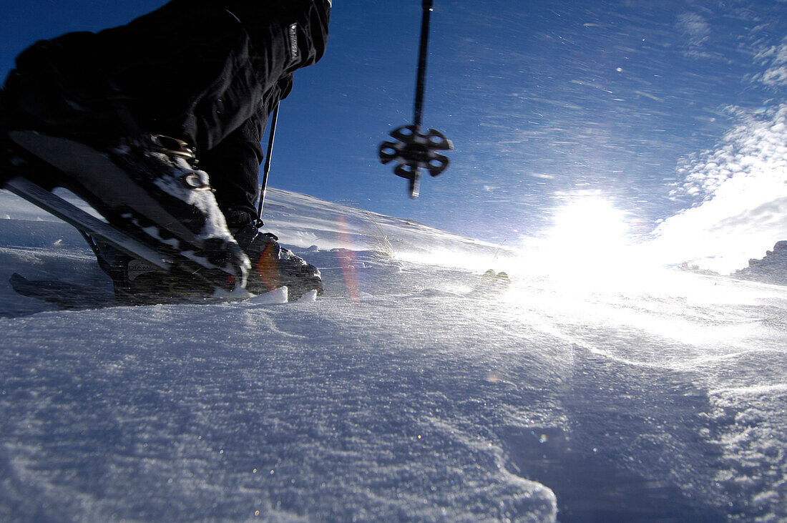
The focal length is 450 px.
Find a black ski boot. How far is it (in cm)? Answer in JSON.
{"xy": [276, 265], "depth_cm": 91.4}
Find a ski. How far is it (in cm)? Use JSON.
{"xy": [86, 222], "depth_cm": 70.3}
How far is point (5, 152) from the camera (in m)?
0.657
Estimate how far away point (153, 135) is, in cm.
70.9
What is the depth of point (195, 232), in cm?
72.0
